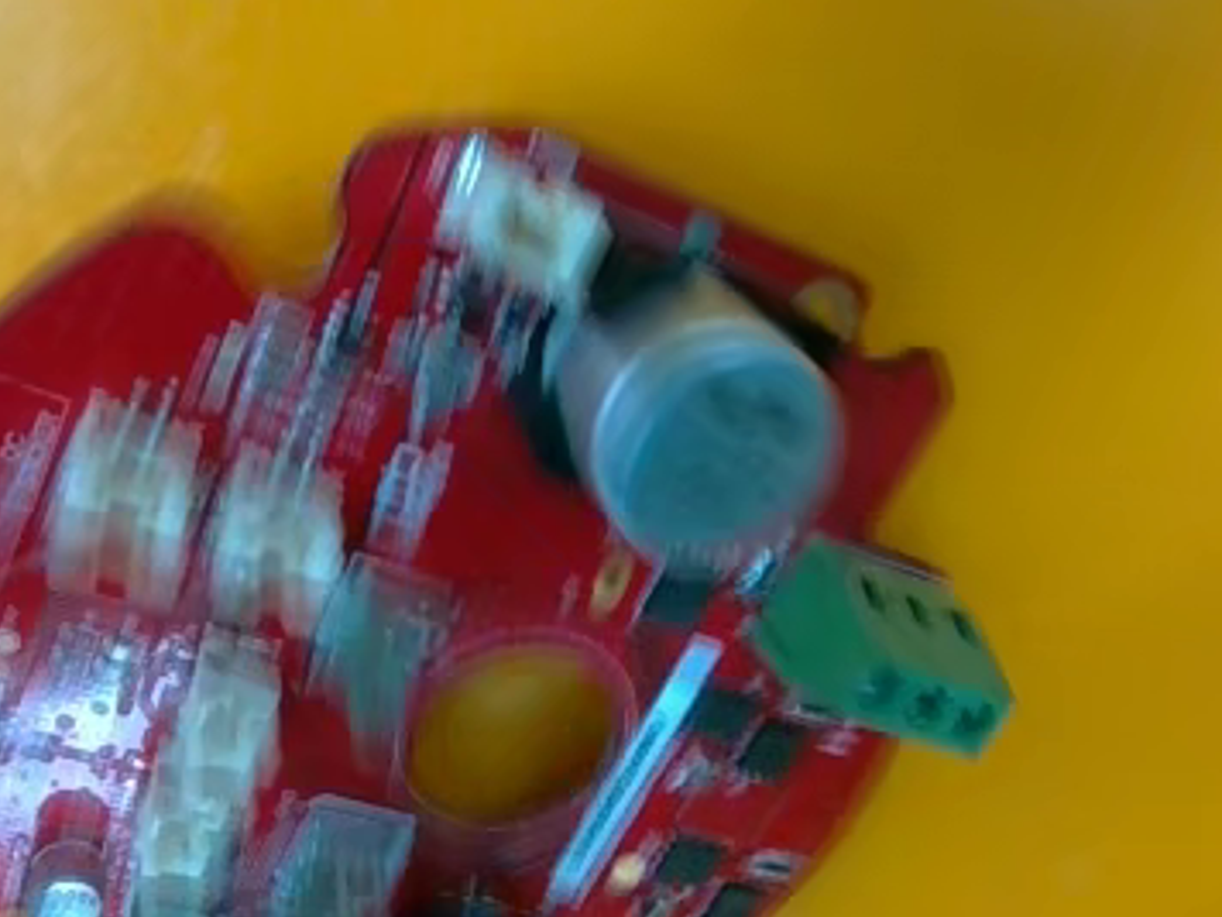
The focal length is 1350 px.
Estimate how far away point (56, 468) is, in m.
0.10
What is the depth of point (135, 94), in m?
0.10
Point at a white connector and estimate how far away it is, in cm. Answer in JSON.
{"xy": [499, 214], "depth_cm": 9.9}
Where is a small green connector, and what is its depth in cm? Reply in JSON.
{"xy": [849, 633], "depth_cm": 10.8}
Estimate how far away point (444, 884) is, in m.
0.12
